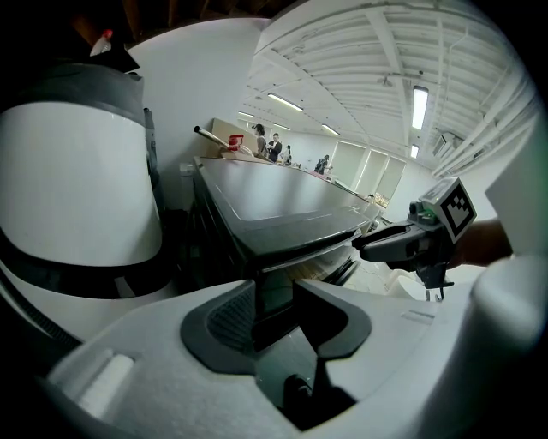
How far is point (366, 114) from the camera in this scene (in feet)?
8.141

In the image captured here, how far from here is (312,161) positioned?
18.691 ft

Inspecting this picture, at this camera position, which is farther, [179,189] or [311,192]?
[179,189]

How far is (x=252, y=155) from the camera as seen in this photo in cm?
89.9

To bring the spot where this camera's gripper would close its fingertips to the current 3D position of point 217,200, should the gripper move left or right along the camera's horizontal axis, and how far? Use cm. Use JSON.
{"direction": "left", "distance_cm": 8.5}

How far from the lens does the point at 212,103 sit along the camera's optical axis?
0.988m

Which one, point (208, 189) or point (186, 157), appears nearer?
point (208, 189)

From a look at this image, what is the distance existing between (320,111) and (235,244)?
5077 millimetres

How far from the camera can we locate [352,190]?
5262mm

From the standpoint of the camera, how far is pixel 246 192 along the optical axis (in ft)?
0.750

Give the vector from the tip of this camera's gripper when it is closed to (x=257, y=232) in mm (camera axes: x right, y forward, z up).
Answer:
(-25, 25, 36)

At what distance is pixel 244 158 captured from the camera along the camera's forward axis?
76.8 cm

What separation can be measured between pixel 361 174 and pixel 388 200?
164.1 cm

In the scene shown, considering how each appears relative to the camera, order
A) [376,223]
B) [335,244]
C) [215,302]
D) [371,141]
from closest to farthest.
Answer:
[215,302]
[335,244]
[376,223]
[371,141]

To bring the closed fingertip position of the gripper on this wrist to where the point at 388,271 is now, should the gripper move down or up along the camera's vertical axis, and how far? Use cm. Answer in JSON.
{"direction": "down", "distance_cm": 94.4}

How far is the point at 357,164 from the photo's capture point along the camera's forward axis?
505.4 centimetres

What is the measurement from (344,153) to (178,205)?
6.568 m

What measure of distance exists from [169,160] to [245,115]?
568.8 cm

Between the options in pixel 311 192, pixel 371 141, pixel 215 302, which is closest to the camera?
pixel 215 302

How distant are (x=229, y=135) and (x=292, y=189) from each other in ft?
4.224

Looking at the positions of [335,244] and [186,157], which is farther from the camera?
[186,157]

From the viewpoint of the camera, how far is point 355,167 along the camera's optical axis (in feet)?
16.881

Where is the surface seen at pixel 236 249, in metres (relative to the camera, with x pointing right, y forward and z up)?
(-0.036, 0.122, -0.032)

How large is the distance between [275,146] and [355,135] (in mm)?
3430

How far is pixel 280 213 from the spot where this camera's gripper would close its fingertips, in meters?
0.094

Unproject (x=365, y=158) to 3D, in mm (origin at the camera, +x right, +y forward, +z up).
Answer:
(4096, 4773, 2610)

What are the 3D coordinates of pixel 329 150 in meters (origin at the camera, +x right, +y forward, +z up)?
(2.534, 5.234, 3.007)
